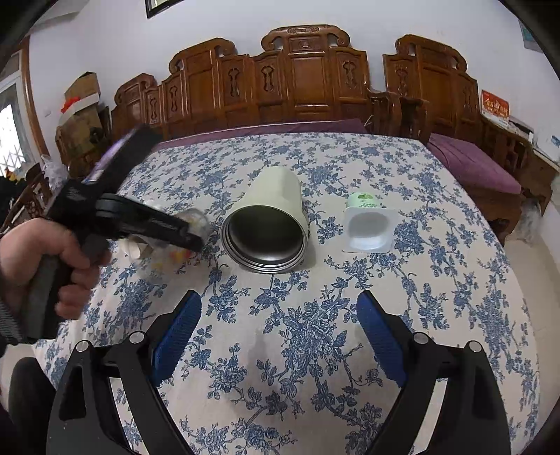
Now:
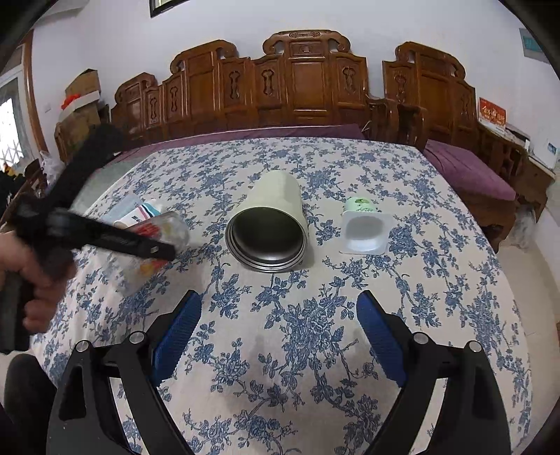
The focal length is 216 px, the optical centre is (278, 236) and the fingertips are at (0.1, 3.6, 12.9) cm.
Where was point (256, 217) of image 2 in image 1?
[255, 216]
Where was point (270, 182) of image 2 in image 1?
[269, 179]
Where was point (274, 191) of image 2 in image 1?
[272, 188]
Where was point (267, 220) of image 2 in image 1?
[267, 218]
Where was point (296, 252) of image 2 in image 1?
[296, 252]
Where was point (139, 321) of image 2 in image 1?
[136, 325]
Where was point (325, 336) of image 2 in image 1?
[327, 341]
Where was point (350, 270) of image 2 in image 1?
[353, 270]
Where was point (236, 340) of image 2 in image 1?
[233, 345]
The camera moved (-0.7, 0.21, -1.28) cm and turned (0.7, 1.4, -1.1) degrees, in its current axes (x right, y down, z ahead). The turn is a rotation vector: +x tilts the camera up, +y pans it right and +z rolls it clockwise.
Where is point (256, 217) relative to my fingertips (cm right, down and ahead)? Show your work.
In image 1: (255, 216)
Lens distortion: small
With the camera's turn undone = (255, 216) rotated by (-0.7, -1.4, 1.1) degrees = (250, 218)
Parallax in x = 250 − 256 = -6 px, too small to triangulate
Estimated depth ≈ 24.9 cm
Right of the camera = (x − centre x) × depth / focal length = (256 − 278) × 24.9 / 216 = -2.5 cm
Down from the camera = (y − centre y) × depth / focal length = (217 − 236) × 24.9 / 216 = -2.2 cm
Offset = (right, down, depth) − fingertips = (-2.5, -2.2, 24.9) − (0.1, 3.6, 12.9) = (-2.6, -5.8, 12.0) cm
Between the fingers? no
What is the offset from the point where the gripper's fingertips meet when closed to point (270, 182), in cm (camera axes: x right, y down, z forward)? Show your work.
In image 1: (269, 179)
Lens distortion: small
With the camera's turn undone = (269, 179) rotated by (-0.7, -1.4, 1.1) degrees = (265, 182)
Parallax in x = 265 − 270 = -5 px, too small to triangulate
Estimated depth ≈ 27.3 cm
Right of the camera = (x − centre x) × depth / focal length = (270 − 278) × 27.3 / 216 = -1.0 cm
Down from the camera = (y − centre y) × depth / focal length = (182 − 236) × 27.3 / 216 = -6.8 cm
Offset = (right, down, depth) − fingertips = (-1.0, -6.8, 27.3) − (0.1, 3.6, 12.9) = (-1.1, -10.4, 14.4) cm
Between the fingers? no
